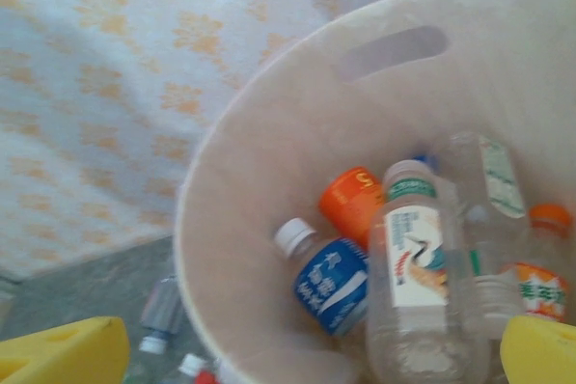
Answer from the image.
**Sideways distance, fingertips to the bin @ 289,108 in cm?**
Left by 2 centimetres

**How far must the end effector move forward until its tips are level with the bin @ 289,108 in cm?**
23 centimetres

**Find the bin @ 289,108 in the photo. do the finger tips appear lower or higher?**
Lower

